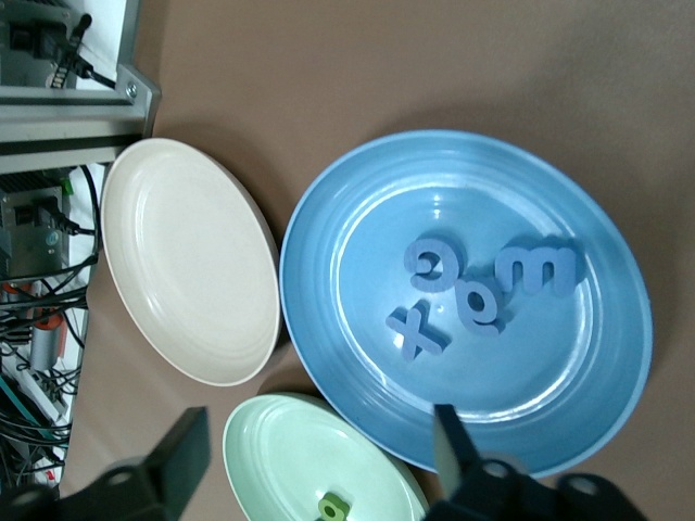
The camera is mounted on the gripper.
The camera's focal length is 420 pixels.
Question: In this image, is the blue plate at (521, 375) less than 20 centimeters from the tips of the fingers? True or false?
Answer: True

